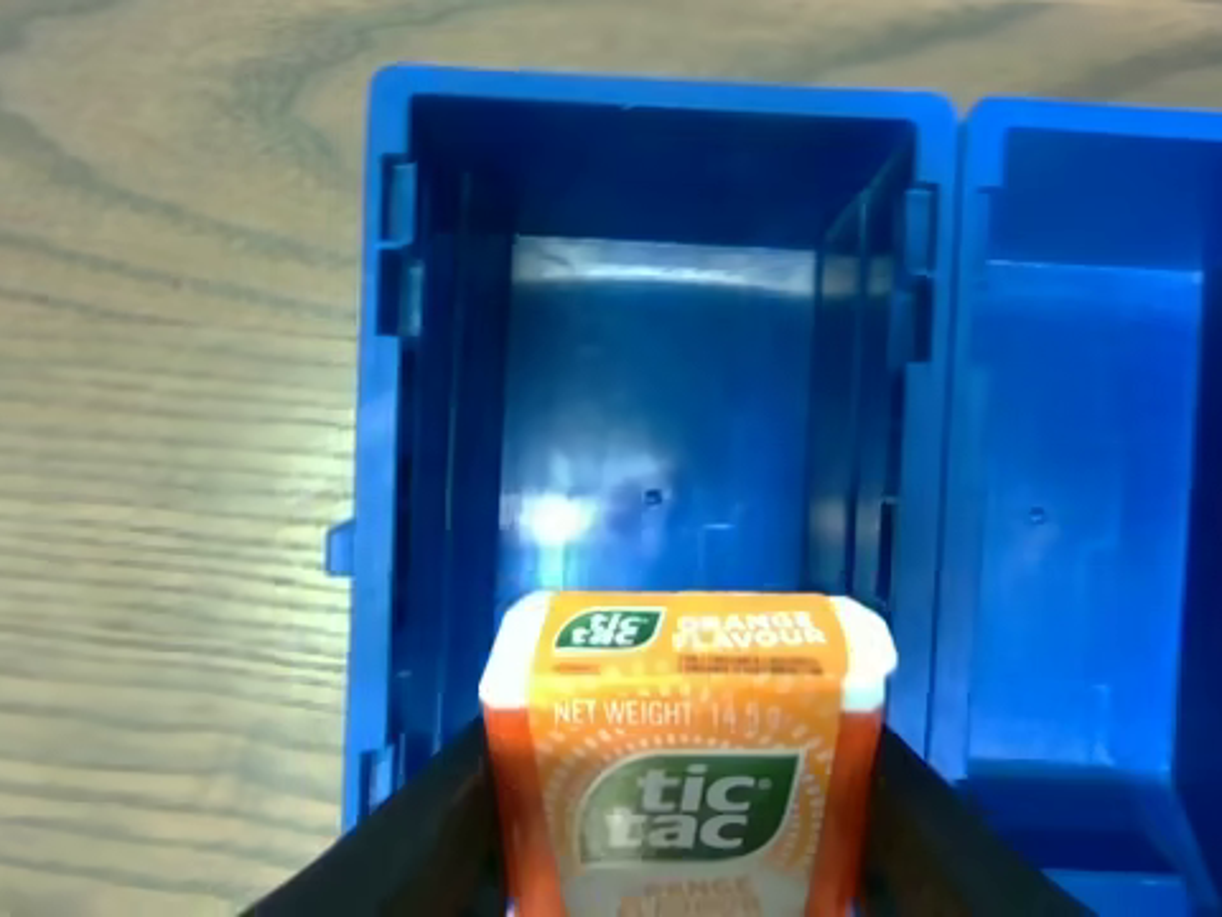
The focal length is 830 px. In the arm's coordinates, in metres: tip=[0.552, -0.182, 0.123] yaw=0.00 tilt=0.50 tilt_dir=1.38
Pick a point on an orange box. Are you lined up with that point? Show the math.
Orange box: pixel (688, 668)
Going straight down, the gripper lands at: (667, 766)
Error right in the picture ~ 0.001 m
Error up in the picture ~ 0.015 m
Picture right, in the arm's axes = (cos(yaw), sin(yaw)) = (cos(0.00), sin(0.00)) = (1.000, 0.000)
Picture up, in the arm's axes = (-sin(yaw), cos(yaw)) = (0.000, 1.000)
Move = error right * picture right + error up * picture up = 0.001 * (1.000, 0.000) + 0.015 * (0.000, 1.000) = (0.001, 0.015) m
Goal = tip + move = (0.552, -0.182) + (0.001, 0.015) = (0.553, -0.167) m
Length of the move = sqrt(0.001**2 + 0.015**2) = 0.015 m
Lined up (within 0.02 m)? 0.015 < 0.02, so yes
